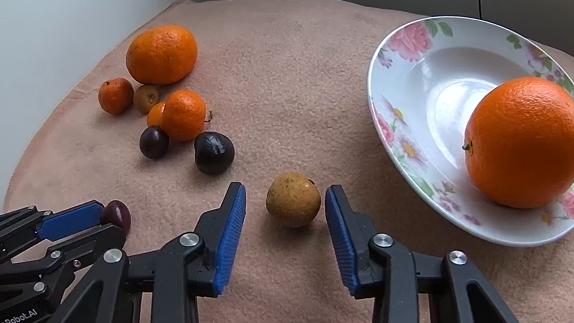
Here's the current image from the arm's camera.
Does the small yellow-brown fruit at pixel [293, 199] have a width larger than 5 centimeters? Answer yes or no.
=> no
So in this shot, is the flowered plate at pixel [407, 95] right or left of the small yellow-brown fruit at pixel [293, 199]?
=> right
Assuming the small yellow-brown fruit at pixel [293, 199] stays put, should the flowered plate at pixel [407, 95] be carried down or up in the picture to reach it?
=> down
